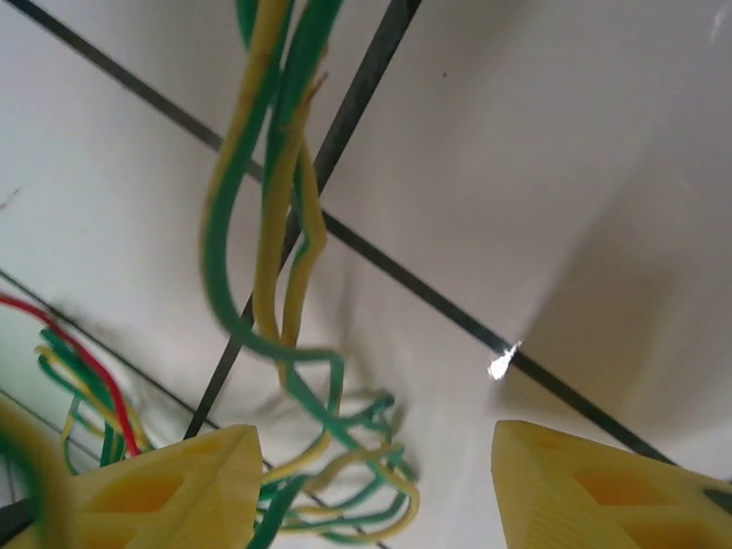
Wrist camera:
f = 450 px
How far would I have to move to get from point (561, 183) to point (667, 41) in a straight line in centimeters? Digits only. 2.1
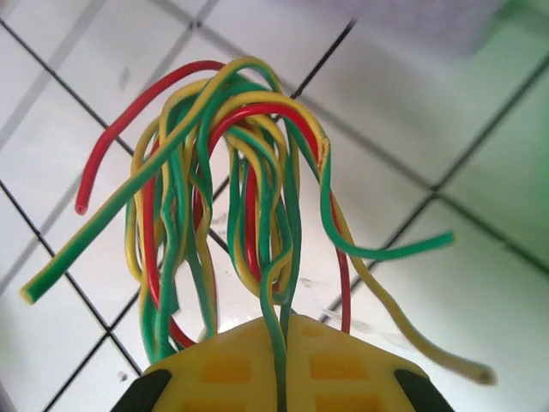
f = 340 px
How far would I have to move to get from point (452, 179) to point (377, 25) in a straight line in centimeters? Digits only. 10.1
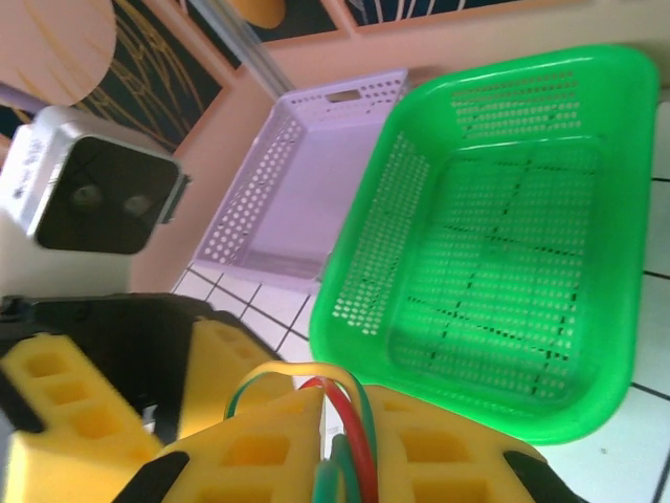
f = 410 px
How far would I have to move to get from point (37, 135) to point (398, 23) in a straight line in centimeters? Digits only. 56.8
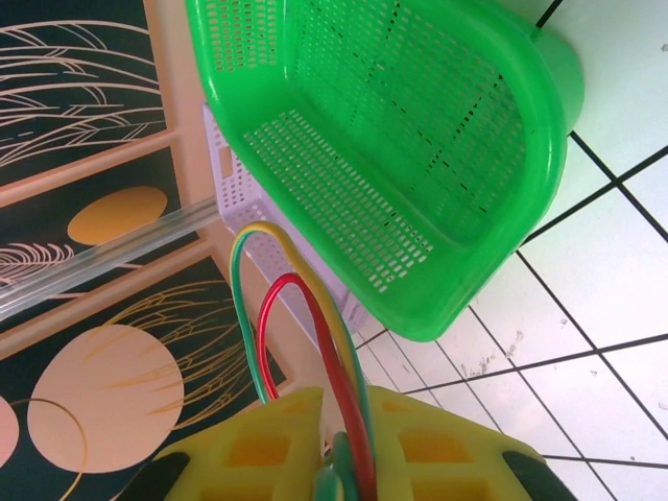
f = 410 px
How far would I have to move to get from point (349, 231) to point (652, 40) in a straight line in centimeters? Digits only. 26.3
